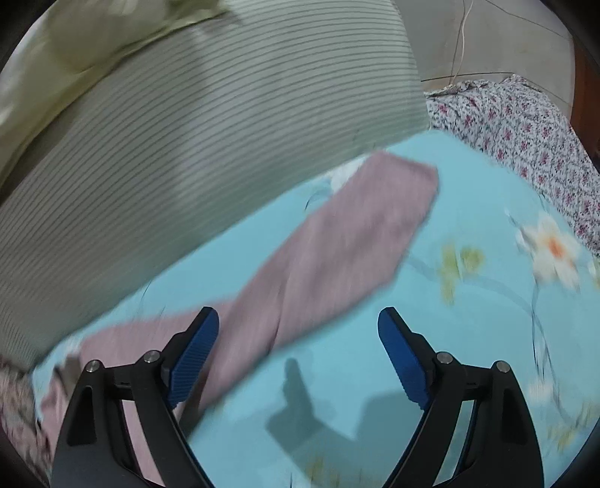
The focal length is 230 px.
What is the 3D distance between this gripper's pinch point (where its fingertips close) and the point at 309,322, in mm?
54

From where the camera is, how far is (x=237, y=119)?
231 mm

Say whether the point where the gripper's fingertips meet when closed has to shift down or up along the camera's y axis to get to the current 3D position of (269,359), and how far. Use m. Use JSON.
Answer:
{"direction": "down", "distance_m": 0.056}

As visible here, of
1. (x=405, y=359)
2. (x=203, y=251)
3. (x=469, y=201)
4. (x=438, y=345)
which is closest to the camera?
(x=405, y=359)

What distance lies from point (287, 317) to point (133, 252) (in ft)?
0.826

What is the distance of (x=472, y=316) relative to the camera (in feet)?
0.493

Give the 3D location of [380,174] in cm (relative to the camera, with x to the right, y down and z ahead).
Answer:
(8.9, -8.5, 22.8)

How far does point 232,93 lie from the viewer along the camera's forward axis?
8.16 inches

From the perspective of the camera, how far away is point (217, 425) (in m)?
0.165

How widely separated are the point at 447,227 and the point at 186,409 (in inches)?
12.64

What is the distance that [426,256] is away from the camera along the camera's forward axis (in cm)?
19.0

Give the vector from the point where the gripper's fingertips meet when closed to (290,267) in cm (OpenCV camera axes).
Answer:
(-0.8, -2.3, 7.1)

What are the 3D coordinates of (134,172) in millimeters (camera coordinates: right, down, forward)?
(-195, -96, 211)

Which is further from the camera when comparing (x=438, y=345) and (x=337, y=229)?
(x=337, y=229)

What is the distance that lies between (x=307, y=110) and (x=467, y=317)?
0.289m

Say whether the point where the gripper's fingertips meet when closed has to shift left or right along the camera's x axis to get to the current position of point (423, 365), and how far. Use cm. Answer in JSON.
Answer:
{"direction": "right", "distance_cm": 4.4}

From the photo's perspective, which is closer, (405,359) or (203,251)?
(405,359)

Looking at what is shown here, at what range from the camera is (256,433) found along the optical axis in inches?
6.05

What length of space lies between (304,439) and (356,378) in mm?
69

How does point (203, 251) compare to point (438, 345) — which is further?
point (203, 251)

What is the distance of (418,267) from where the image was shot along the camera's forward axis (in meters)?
0.188

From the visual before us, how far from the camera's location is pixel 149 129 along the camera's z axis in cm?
19.1

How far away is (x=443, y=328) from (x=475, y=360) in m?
0.044

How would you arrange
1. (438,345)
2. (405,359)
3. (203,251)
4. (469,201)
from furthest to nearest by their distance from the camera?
(203,251) > (469,201) > (438,345) > (405,359)

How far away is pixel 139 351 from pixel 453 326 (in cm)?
34.2

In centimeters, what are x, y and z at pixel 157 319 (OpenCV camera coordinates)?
(-17.6, 8.3, 24.0)

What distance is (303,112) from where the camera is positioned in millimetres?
254
